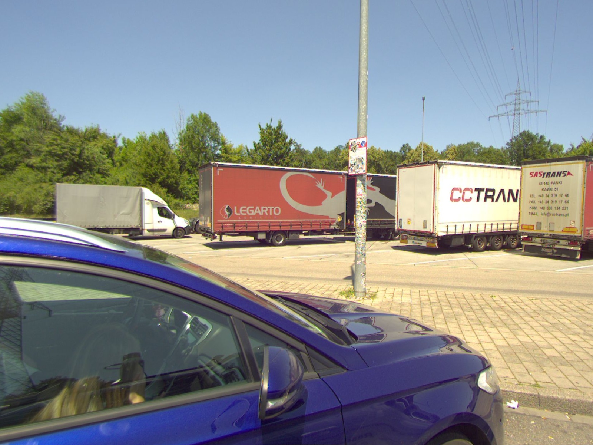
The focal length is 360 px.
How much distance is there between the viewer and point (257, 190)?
18581 mm

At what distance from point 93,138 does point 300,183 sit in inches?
1393

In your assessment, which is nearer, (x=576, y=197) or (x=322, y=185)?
(x=576, y=197)

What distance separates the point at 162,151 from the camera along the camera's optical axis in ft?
126

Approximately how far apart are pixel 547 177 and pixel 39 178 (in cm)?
4115

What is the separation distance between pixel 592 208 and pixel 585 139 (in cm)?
3124

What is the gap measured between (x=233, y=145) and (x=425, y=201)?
32836 millimetres

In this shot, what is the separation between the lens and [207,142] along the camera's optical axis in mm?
41380

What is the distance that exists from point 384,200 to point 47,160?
3372 centimetres

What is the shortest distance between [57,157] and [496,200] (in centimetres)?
3892

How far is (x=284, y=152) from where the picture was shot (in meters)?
44.9

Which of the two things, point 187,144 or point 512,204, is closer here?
point 512,204

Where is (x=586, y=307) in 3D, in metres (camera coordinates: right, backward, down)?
(4.68, -5.67, 1.32)

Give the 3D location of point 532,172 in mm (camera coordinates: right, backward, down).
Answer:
(10203, -15325, -2064)

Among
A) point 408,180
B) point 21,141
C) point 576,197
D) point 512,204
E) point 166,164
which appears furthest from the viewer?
point 21,141

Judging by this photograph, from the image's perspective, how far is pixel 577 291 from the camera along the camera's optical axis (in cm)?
756

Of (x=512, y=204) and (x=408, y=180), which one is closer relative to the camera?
(x=408, y=180)

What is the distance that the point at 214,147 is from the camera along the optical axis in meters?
41.4

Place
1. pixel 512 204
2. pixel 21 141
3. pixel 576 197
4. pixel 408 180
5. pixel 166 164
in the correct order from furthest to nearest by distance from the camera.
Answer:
pixel 21 141, pixel 166 164, pixel 512 204, pixel 408 180, pixel 576 197

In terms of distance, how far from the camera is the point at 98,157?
42204 mm

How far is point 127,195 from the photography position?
879 inches

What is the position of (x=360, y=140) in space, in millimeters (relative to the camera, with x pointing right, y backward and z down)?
(1128, -6350, -1375)

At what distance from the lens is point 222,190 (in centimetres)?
1773
